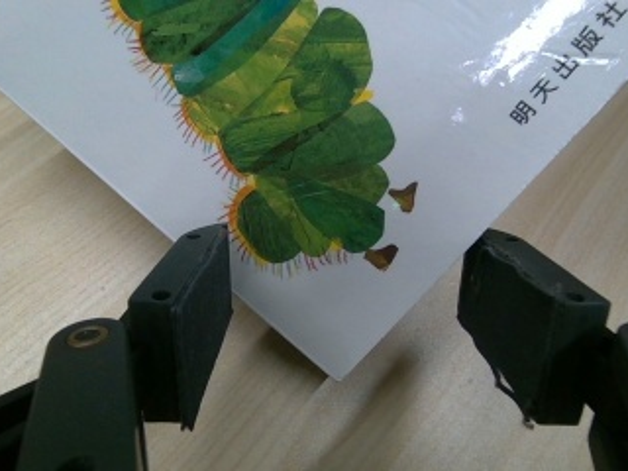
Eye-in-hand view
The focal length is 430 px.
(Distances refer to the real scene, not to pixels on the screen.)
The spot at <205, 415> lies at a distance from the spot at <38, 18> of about 11.5 cm.
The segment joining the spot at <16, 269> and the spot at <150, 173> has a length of 6.3 cm.
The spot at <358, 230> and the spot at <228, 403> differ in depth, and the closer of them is the spot at <358, 230>.
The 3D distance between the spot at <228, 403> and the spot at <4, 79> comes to 11.1 cm.
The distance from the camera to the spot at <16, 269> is 12.5 cm.
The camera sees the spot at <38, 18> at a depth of 11.3 cm.
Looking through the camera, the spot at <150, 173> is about 9.7 cm away.
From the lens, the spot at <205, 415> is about 11.2 cm away.
